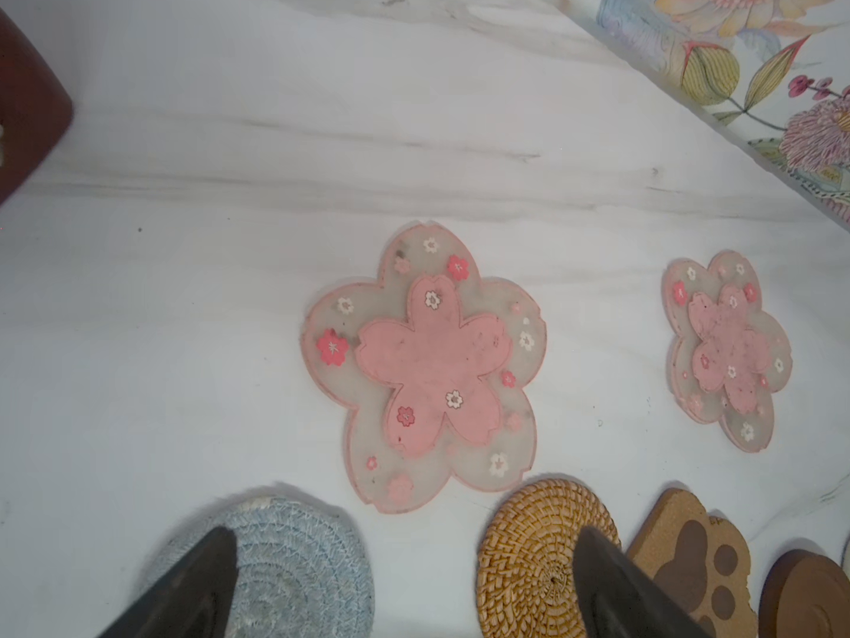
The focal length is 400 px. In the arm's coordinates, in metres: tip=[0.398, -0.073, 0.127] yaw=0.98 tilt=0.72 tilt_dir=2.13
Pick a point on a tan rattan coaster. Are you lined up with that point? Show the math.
Tan rattan coaster: pixel (530, 619)
Going straight down, the gripper lands at: (323, 473)
Offset right in the image ≈ 0.122 m
Offset up in the image ≈ -0.081 m
Image right, in the arm's axes = (cos(yaw), sin(yaw)) = (cos(0.98), sin(0.98)) = (0.557, 0.830)
Image up, in the arm's axes = (-sin(yaw), cos(yaw)) = (-0.830, 0.557)
Move = offset right × image right + offset up × image up = 0.122 × (0.557, 0.830) + (-0.081) × (-0.830, 0.557) = (0.135, 0.056) m
Goal = tip + move = (0.398, -0.073) + (0.135, 0.056) = (0.533, -0.017) m
Distance to move = √(0.135² + 0.056²) = 0.146 m
Lined up (within 0.02 m)? 0.146 ≥ 0.02, so no
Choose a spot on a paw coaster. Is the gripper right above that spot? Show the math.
Paw coaster: pixel (688, 550)
Going straight down, the gripper lands at: (323, 473)
Offset right in the image ≈ 0.251 m
Offset up in the image ≈ -0.060 m
Image right, in the arm's axes = (cos(yaw), sin(yaw)) = (cos(0.98), sin(0.98)) = (0.557, 0.830)
Image up, in the arm's axes = (-sin(yaw), cos(yaw)) = (-0.830, 0.557)
Move = offset right × image right + offset up × image up = 0.251 × (0.557, 0.830) + (-0.060) × (-0.830, 0.557) = (0.190, 0.175) m
Goal = tip + move = (0.398, -0.073) + (0.190, 0.175) = (0.588, 0.102) m
Distance to move = √(0.190² + 0.175²) = 0.258 m
Lined up (within 0.02 m)? 0.258 ≥ 0.02, so no
